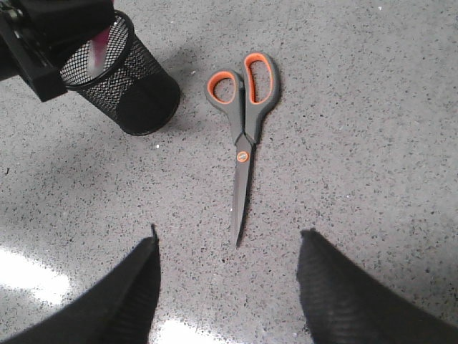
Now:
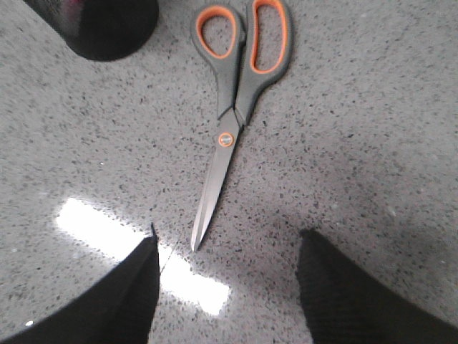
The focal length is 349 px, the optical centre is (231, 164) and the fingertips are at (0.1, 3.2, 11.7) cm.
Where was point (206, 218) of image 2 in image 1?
[239, 217]
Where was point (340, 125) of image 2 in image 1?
[330, 123]
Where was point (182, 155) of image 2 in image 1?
[214, 179]
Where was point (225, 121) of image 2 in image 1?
[239, 144]
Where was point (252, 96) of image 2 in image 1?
[256, 120]
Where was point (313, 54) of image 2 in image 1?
[297, 81]
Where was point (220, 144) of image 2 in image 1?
[239, 160]
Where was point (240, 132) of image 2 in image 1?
[254, 149]
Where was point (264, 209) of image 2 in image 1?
[284, 201]
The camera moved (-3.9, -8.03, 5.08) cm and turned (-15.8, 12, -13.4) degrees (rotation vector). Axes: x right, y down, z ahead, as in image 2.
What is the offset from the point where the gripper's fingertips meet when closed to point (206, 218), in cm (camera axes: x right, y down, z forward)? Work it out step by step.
In image 1: (239, 217)
Lens distortion: small
Without the rotation = (239, 217) rotated by (15.8, -12, 13.4) degrees = (164, 112)
Parallax in y = 112 - 218 = -106 px
Pixels from centre = 112 - 164 = -52 px
Depth = (focal length × move down - pixels from centre × move ahead) / parallax = (349 × (-8.03) - (-52) × 5.08) / (-106) = (-2802.47 - (-264.16)) / (-106) = -2538.31 / (-106) = 23.9 cm
Right of the camera = (x - centre x) × depth / focal length = (206 - 231) × 23.9 / 349 = -1.7 cm
Down from the camera = (y - centre y) × depth / focal length = (218 - 164) × 23.9 / 349 = 3.7 cm
From the fingertips = (right, down, depth) - fingertips = (-1.7, 3.7, 23.9) - (0.1, 3.2, 11.7) = (-1.8, 0.5, 12.2) cm
Between the fingers? no
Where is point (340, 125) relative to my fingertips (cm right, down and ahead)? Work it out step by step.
In image 1: (330, 123)
Lens distortion: small
Without the rotation = (330, 123) rotated by (15.8, -12, 13.4) degrees = (277, 41)
Parallax in y = 41 - 125 = -84 px
Pixels from centre = 41 - 164 = -123 px
Depth = (focal length × move down - pixels from centre × move ahead) / parallax = (349 × (-8.03) - (-123) × 5.08) / (-84) = (-2802.47 - (-624.84)) / (-84) = -2177.63 / (-84) = 25.9 cm
Right of the camera = (x - centre x) × depth / focal length = (340 - 231) × 25.9 / 349 = 8.1 cm
Down from the camera = (y - centre y) × depth / focal length = (125 - 164) × 25.9 / 349 = -2.9 cm
From the fingertips = (right, down, depth) - fingertips = (8.1, -2.9, 25.9) - (0.1, 3.2, 11.7) = (8.0, -6.1, 14.2) cm
Between the fingers? no
